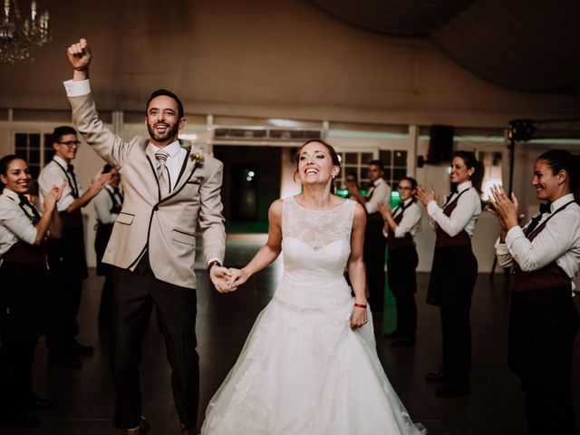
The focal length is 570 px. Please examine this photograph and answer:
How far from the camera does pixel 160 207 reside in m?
2.72

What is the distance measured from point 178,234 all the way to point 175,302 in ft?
1.07

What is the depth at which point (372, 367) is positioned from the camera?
2.58 meters

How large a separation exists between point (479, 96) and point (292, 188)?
5465 mm

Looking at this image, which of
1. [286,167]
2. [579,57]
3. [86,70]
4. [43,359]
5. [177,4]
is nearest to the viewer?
[86,70]

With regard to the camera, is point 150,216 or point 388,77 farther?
point 388,77

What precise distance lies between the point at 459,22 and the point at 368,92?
6.14ft

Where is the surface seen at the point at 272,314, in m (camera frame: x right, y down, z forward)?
(-0.08, 0.46, 2.69)

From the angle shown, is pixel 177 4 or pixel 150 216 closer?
pixel 150 216

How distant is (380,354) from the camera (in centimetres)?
480

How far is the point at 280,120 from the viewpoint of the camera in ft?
31.6

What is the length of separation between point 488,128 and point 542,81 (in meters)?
1.20

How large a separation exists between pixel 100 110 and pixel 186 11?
2.14 m

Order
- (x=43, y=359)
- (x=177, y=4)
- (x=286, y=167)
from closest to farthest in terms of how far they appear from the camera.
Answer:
(x=43, y=359)
(x=177, y=4)
(x=286, y=167)

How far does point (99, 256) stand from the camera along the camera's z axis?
5.77m

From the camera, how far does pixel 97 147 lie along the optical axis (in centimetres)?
275

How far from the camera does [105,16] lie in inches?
356

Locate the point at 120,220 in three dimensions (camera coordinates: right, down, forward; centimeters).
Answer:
(-82, 2, 273)

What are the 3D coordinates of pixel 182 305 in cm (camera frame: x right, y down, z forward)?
(-52, 43, 274)

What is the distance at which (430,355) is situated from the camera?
4816 mm

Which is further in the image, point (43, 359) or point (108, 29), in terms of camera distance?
point (108, 29)

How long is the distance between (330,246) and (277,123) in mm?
7161

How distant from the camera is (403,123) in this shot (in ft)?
31.9
